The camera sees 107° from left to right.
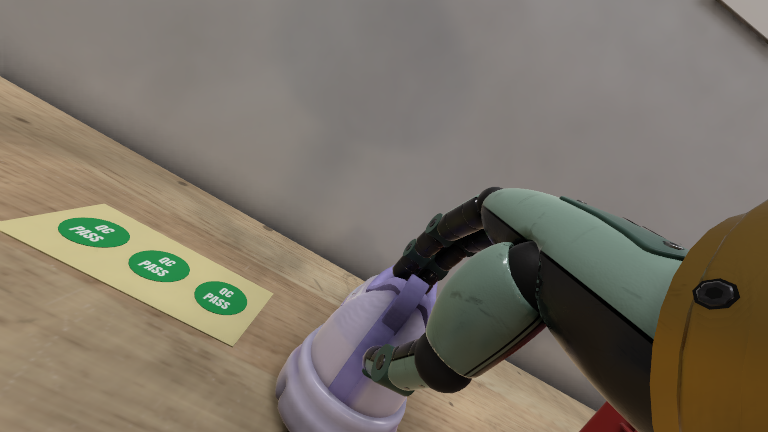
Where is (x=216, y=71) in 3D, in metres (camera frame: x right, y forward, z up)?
(-0.192, 0.329, 0.166)

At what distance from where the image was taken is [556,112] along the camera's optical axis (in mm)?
344

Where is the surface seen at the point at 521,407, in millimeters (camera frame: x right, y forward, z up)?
(149, 312, -208)

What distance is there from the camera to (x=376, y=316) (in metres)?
0.144

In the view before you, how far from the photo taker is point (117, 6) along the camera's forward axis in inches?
12.39

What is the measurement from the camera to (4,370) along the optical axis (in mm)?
112

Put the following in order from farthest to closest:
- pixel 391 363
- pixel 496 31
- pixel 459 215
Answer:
pixel 496 31 → pixel 459 215 → pixel 391 363

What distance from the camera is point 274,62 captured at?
0.328 metres

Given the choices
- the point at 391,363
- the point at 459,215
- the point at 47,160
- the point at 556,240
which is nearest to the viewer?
the point at 556,240

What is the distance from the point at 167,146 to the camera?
0.345m

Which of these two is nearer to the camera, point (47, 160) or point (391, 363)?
point (391, 363)

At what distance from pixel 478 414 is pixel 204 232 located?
0.992ft

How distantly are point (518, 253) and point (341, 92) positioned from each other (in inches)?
12.43

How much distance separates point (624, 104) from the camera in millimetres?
344

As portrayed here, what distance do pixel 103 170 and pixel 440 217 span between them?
1.051 ft

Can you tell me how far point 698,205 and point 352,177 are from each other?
1.464ft

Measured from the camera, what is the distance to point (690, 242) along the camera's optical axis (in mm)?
380

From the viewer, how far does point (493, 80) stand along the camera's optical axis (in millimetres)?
336

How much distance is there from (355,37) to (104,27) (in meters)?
0.278

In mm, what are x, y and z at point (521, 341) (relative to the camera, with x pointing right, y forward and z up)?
(35, 73, -32)

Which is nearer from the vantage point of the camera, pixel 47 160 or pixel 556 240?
pixel 556 240

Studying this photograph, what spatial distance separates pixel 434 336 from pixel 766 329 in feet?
0.212

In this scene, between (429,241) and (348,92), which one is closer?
(429,241)
